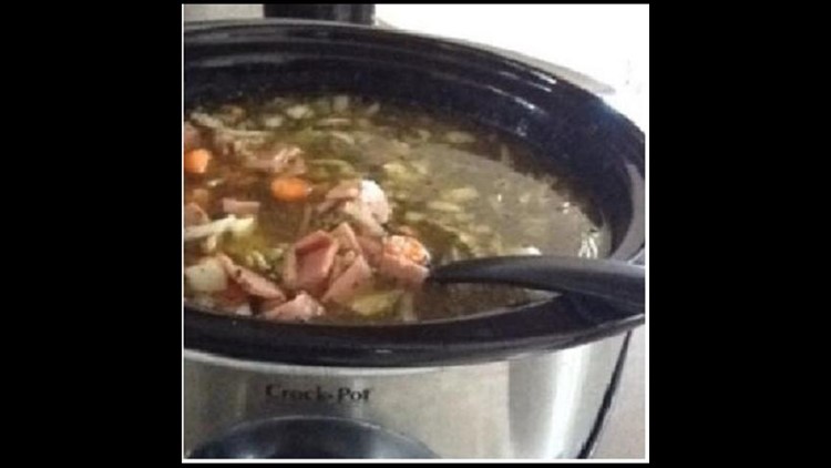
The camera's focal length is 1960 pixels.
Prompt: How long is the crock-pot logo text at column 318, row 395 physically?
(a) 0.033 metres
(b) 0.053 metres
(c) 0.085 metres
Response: (b) 0.053 metres

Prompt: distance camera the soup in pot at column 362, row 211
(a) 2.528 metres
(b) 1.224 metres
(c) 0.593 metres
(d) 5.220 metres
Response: (b) 1.224 metres

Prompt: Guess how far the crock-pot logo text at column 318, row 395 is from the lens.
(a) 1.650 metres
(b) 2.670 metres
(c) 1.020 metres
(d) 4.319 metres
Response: (c) 1.020 metres

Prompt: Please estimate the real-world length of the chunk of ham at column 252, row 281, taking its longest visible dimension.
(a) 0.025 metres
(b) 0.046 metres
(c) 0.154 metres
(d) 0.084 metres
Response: (b) 0.046 metres

